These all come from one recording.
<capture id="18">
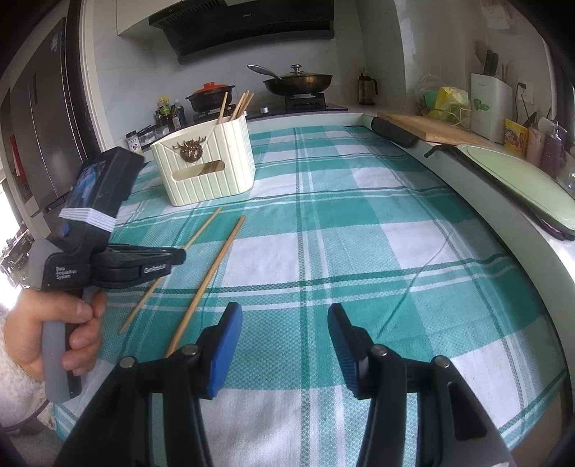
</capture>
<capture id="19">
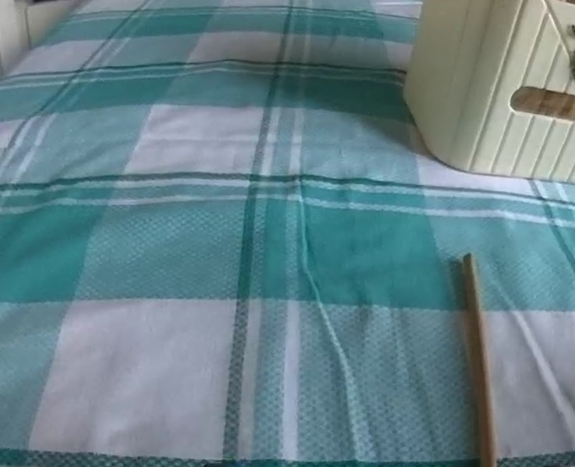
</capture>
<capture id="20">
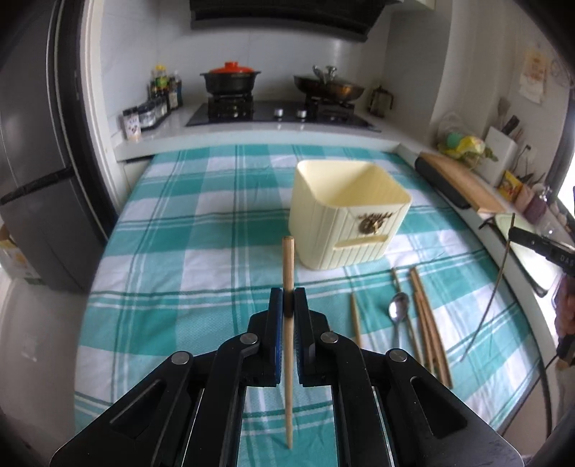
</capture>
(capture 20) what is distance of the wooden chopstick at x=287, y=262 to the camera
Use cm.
13.4

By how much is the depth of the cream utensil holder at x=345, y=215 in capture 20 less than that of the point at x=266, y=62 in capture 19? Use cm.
16.2

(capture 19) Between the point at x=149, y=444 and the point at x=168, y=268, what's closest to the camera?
point at x=149, y=444

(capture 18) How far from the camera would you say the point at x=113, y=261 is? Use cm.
11.1

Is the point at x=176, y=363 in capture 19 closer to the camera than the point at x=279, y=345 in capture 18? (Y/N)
N

